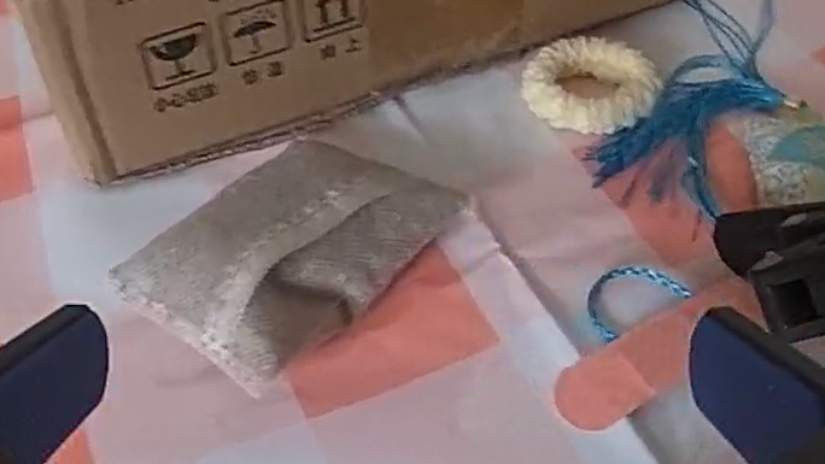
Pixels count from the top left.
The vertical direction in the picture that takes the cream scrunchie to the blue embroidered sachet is down.
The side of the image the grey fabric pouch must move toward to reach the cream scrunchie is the right.
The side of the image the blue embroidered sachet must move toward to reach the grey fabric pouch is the left.
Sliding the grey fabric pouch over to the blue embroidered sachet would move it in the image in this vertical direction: up.
